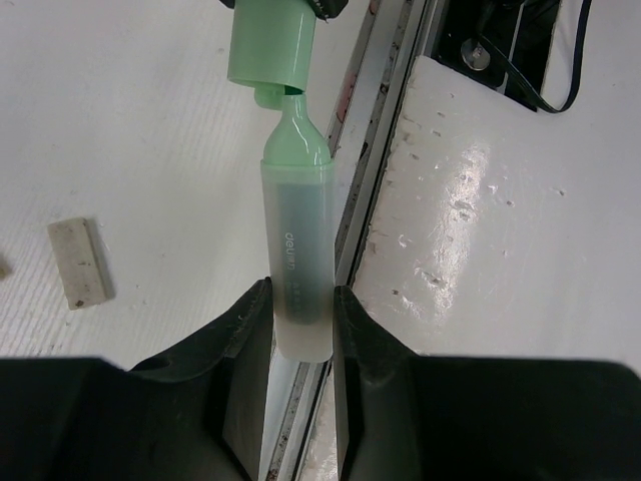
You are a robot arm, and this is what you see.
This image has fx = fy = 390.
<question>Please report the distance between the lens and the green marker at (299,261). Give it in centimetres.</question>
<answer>about 13.1 centimetres</answer>
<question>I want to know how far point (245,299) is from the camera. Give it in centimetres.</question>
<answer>about 12.4 centimetres</answer>
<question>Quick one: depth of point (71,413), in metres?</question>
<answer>about 0.033 metres</answer>
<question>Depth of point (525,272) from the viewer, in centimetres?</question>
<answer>about 33.9 centimetres</answer>
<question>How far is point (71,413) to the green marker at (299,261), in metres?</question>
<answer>about 0.100 metres</answer>
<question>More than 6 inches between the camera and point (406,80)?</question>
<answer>yep</answer>
